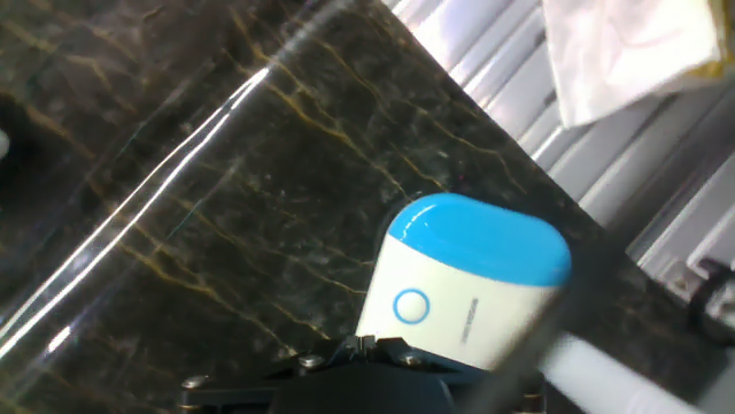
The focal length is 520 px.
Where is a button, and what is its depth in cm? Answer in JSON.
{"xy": [411, 300], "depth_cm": 38.1}
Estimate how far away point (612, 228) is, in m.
0.444
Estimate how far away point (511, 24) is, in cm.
39.8
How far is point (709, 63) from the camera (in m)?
0.372
